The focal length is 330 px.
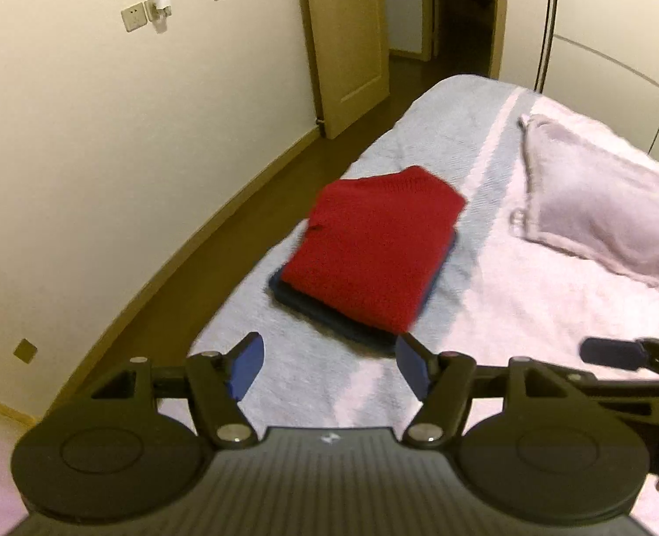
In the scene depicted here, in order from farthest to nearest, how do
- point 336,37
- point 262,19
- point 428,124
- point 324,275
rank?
point 336,37 → point 262,19 → point 428,124 → point 324,275

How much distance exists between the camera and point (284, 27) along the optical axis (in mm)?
1275

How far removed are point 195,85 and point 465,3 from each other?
3124 millimetres

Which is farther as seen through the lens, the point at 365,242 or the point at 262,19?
the point at 262,19

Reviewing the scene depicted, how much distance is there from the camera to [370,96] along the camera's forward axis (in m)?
2.076

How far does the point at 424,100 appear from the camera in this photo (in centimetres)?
93.2

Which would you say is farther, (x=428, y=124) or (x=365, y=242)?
(x=428, y=124)

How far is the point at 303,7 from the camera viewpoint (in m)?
1.272

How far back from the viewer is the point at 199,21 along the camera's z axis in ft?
2.993

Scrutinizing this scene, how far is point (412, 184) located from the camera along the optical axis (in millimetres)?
535

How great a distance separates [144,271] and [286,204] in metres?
0.770

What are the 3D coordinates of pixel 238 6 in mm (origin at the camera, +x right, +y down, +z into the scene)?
(-386, -1098, 1005)

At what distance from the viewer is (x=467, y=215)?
65.3cm

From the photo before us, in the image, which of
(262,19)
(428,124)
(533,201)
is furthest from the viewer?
(262,19)

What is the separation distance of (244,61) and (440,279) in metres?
1.281

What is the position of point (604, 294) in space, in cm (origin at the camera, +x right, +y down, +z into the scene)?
(58.7, 5.8, 51.0)

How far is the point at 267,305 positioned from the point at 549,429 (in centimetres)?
50.3

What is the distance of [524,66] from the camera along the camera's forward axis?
1.509 metres

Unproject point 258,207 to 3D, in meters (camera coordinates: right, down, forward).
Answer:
(-0.367, -0.308, 1.633)

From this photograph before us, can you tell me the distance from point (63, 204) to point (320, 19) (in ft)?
4.745

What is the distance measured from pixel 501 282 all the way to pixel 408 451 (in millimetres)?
585

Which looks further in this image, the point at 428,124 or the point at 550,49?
the point at 550,49

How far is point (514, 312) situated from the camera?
52.0cm
